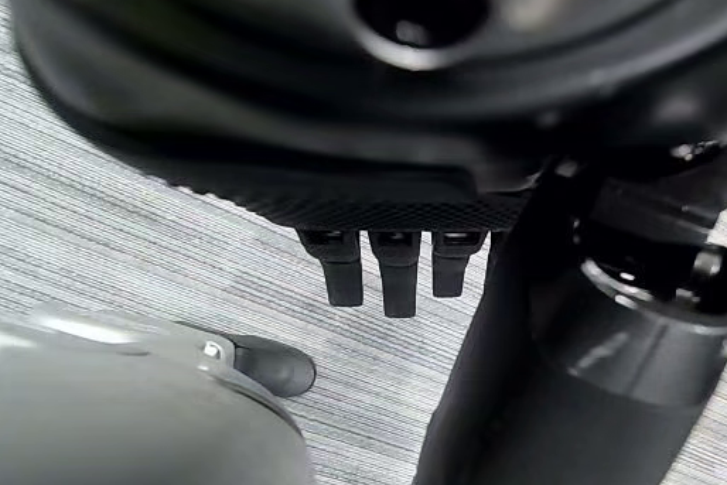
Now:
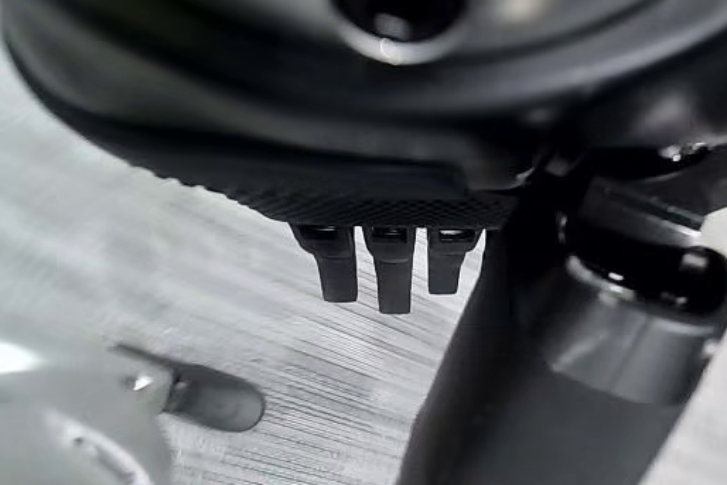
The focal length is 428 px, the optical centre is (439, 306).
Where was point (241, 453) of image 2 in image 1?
hidden
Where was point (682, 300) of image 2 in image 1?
on the gripper
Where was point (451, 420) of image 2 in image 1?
on the gripper
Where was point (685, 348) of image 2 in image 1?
on the gripper
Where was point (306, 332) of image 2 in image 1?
hidden
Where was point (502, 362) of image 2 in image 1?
on the gripper
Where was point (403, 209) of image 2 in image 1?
on the gripper
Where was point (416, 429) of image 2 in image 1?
on the gripper
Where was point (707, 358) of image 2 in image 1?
on the gripper
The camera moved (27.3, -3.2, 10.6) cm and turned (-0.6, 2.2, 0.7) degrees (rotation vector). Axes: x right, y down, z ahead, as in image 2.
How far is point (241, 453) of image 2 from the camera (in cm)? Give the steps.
Same point in image 1: hidden, so can't triangulate
Depth ≈ 51.9 cm
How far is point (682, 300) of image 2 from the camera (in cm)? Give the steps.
Same point in image 1: it moves with the camera, so can't triangulate
Depth ≈ 6.2 cm
